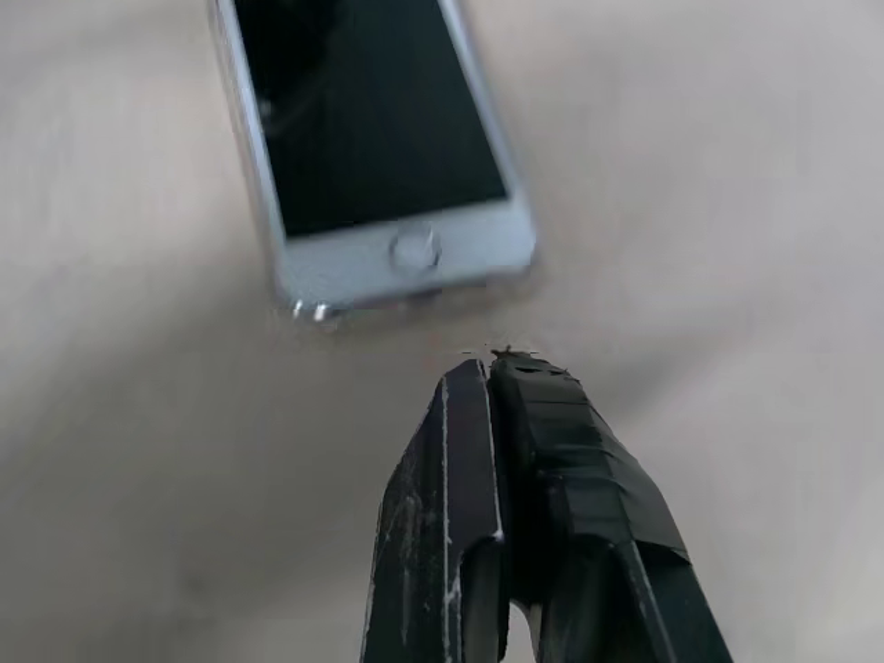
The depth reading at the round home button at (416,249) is 5 inches.
